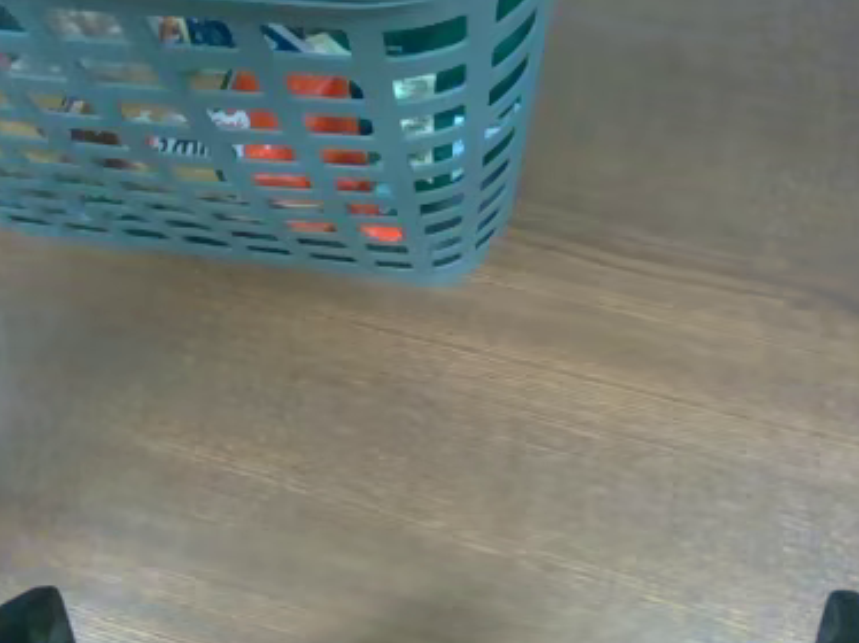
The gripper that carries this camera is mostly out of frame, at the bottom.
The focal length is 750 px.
For the next grasp on the basket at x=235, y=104, shift left or shift right?

left

How far forward must the end effector still travel before its fingertips draw even with the basket?

20.2 cm

Wrist camera view: which way, up or down, to aim the gripper at the basket?

up

